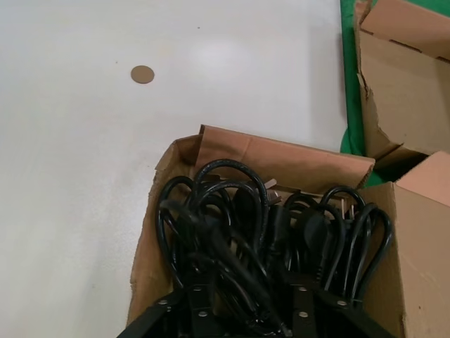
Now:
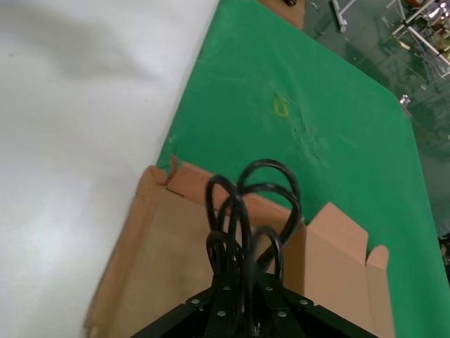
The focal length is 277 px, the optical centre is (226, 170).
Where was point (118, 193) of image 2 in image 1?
[326, 36]
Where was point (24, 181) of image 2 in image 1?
[269, 30]
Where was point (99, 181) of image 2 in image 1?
[311, 29]
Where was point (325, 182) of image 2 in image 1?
out of view
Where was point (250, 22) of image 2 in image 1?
out of view
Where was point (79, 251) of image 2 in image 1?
[319, 69]
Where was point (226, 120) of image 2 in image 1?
out of view
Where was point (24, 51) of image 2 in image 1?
out of view
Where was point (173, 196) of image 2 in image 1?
[364, 34]
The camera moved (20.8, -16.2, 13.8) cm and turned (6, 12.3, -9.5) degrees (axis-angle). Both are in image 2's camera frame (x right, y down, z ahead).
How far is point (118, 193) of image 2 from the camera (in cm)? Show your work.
Same point in image 1: (326, 36)
Lens distortion: small
With the camera's turn undone = (326, 36) rotated by (-6, -12.3, 9.5) degrees = (277, 88)
Disparity in x = 277 − 118 = 159 px
Pixels from centre = 277 − 226 = 51 px
Depth = (focal length × move right − pixels from centre × move ahead) / disparity = (277 × 20.8 − 51 × 13.8) / 159 = (5761.6 − 703.8) / 159 = 5057.8 / 159 = 31.8 cm
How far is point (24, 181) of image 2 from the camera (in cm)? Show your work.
Same point in image 1: (269, 30)
Lens distortion: small
With the camera's turn undone = (269, 30) rotated by (-6, -12.3, 9.5) degrees = (228, 70)
Disparity in x = 228 − 24 = 204 px
Pixels from centre = 228 − 226 = 2 px
Depth = (focal length × move right − pixels from centre × move ahead) / disparity = (277 × 20.8 − 2 × 13.8) / 204 = (5761.6 − 27.6) / 204 = 5734 / 204 = 28.1 cm
